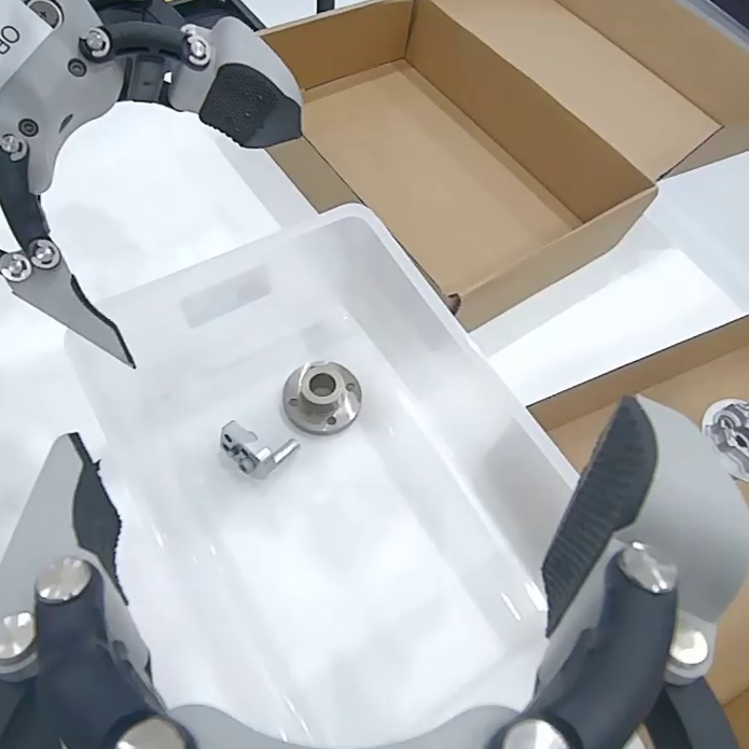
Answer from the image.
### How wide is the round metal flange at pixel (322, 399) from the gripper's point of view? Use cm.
Around 5.5 cm

